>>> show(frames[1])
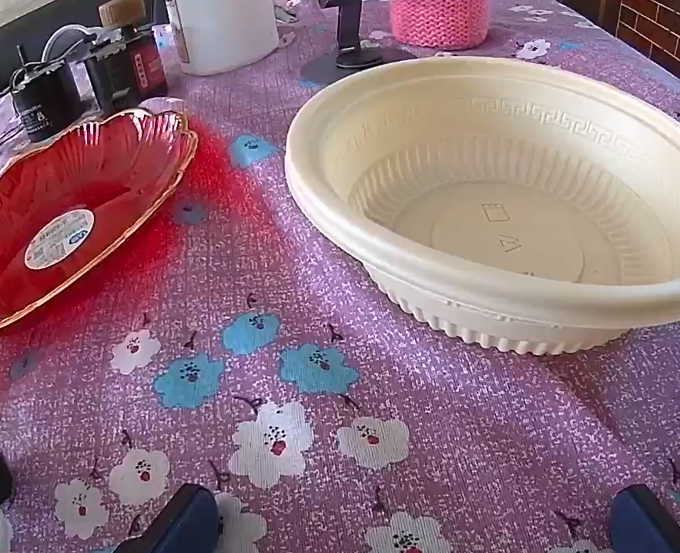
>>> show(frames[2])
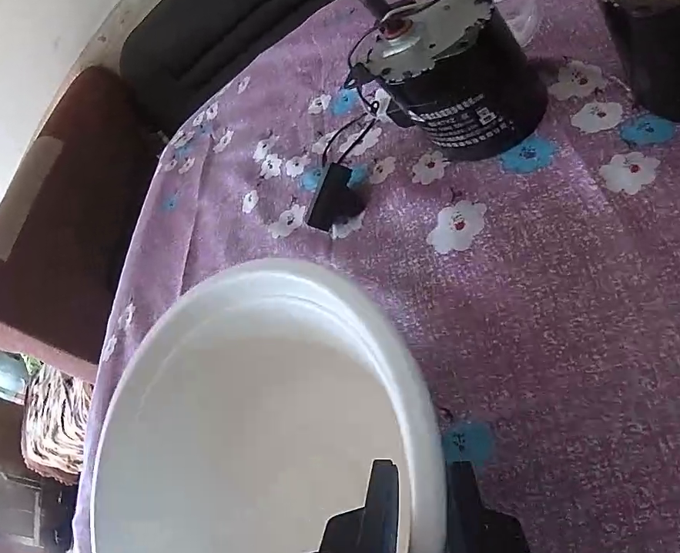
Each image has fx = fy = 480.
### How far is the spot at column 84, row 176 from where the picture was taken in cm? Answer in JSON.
{"value_cm": 125.7}

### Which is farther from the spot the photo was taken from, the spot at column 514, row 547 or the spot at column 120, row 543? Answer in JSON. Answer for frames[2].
{"value": "spot at column 120, row 543"}

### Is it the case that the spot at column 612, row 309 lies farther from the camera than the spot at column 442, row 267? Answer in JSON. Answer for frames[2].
{"value": false}

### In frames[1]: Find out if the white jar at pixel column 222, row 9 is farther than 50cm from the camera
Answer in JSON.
{"value": false}

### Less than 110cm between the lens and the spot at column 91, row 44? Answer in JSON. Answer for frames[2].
{"value": false}

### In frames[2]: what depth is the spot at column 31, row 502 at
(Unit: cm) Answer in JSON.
{"value_cm": 228.5}

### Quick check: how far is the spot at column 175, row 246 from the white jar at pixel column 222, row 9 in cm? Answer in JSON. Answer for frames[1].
{"value_cm": 22.3}

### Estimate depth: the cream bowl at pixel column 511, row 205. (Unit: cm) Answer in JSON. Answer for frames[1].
{"value_cm": 16.9}

